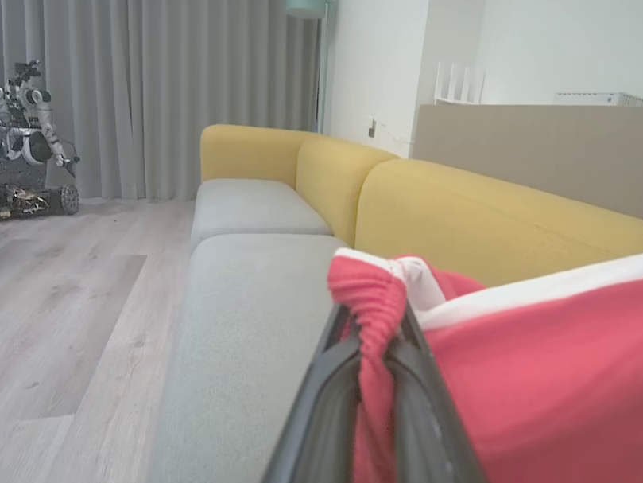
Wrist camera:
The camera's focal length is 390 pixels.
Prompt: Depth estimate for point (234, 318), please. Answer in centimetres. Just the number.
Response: 86.1

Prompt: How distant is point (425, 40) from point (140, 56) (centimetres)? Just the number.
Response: 245.1

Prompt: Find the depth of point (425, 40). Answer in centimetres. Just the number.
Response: 163.4

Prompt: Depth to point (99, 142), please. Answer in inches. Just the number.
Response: 128.1

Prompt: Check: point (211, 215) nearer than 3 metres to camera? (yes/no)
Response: Yes.

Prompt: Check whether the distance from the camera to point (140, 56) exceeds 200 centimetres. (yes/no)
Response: Yes.

